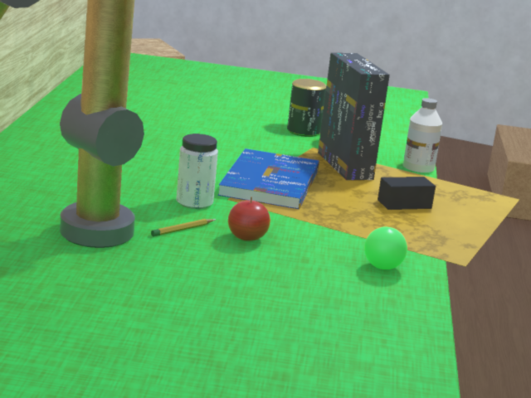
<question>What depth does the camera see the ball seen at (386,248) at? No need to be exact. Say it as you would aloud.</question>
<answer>One hundred fifty-eight centimetres</answer>
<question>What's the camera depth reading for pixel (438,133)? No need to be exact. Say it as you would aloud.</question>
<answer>Two hundred five centimetres</answer>
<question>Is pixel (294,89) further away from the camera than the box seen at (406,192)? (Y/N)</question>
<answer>Y</answer>
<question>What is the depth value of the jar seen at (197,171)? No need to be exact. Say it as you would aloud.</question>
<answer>One hundred seventy-four centimetres</answer>
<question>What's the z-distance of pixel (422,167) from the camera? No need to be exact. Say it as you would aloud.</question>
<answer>Two hundred seven centimetres</answer>
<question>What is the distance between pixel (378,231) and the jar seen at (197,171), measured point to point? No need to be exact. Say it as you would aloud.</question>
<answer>Thirty-four centimetres</answer>
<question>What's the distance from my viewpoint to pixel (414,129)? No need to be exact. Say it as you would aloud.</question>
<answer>Two hundred five centimetres</answer>
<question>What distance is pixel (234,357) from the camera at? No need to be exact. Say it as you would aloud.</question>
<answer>One hundred thirty-two centimetres</answer>
